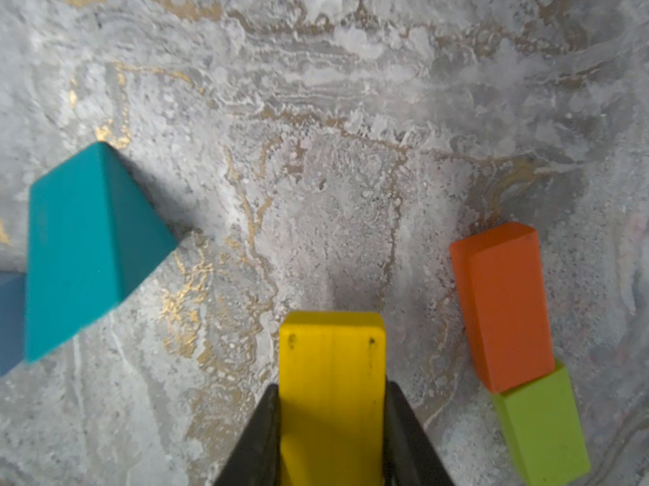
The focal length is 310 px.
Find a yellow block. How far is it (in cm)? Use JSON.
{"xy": [330, 344], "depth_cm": 8.2}
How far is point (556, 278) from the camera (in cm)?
14.2
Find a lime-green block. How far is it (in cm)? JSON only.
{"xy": [536, 409], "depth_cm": 13.4}
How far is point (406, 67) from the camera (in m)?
0.113
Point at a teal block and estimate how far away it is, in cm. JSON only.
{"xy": [99, 235], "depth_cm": 8.5}
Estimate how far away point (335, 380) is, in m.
0.082
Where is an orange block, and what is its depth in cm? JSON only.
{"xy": [496, 259], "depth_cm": 11.6}
